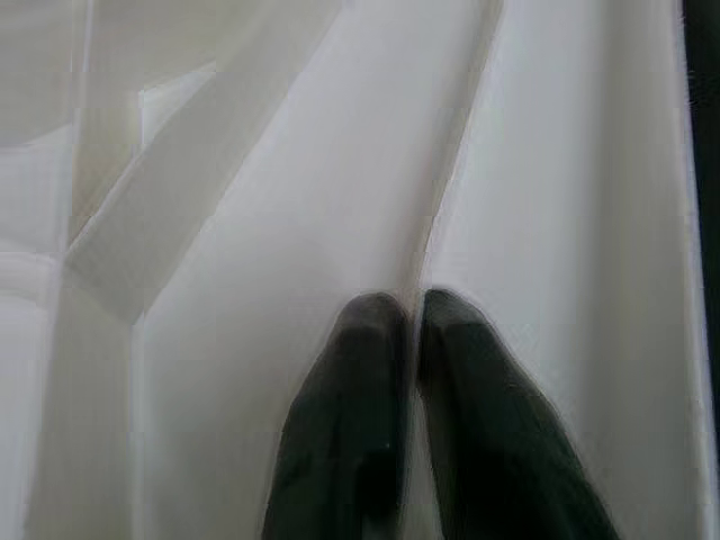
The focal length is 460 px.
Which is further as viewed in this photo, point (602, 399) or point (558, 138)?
point (558, 138)

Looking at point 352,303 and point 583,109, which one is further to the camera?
point 583,109

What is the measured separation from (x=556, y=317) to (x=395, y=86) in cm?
10.1

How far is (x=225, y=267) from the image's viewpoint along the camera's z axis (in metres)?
0.127

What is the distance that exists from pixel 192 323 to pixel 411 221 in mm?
65

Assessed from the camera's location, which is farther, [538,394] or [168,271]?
[168,271]

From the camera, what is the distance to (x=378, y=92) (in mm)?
161

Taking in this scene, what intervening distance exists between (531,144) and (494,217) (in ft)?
0.095

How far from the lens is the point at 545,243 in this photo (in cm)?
11.6

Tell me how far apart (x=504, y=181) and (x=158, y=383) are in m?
0.105

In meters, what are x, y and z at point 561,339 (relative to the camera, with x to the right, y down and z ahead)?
(0.044, 0.015, 0.103)

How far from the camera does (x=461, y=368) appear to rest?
0.220ft

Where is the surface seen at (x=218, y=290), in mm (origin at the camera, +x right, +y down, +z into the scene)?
(-40, 5, 124)

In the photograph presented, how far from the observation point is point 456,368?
6.8 centimetres

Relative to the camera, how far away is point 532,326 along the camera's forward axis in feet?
0.344

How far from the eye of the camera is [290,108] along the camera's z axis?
0.155 m

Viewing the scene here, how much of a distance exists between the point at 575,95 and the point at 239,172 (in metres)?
0.108

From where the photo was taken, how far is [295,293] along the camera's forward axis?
124 millimetres

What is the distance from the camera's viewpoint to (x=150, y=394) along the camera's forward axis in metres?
0.111

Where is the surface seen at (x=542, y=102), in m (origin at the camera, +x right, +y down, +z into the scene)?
(0.056, -0.053, 0.142)
